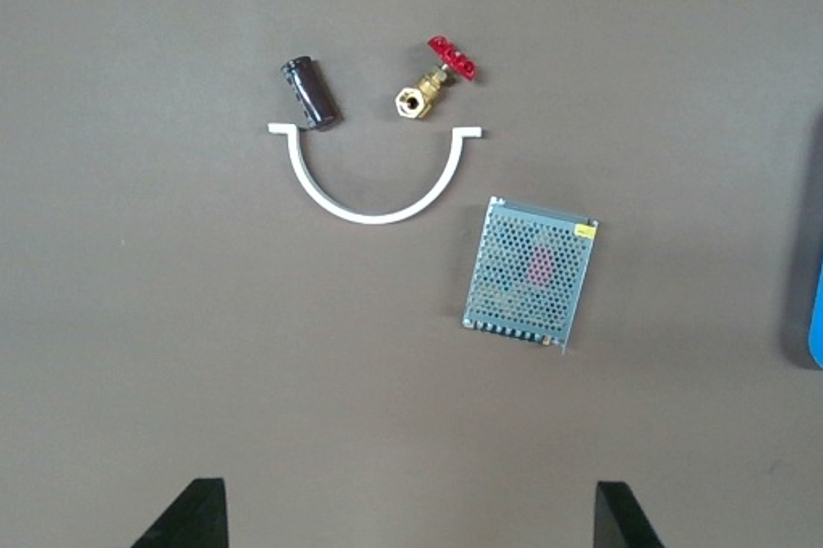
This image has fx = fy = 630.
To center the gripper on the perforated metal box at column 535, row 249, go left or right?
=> Right
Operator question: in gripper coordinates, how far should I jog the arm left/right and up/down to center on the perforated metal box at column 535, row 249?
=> Right by 8.9 cm and up by 5.3 cm
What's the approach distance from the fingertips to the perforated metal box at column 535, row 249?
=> 42.1 cm
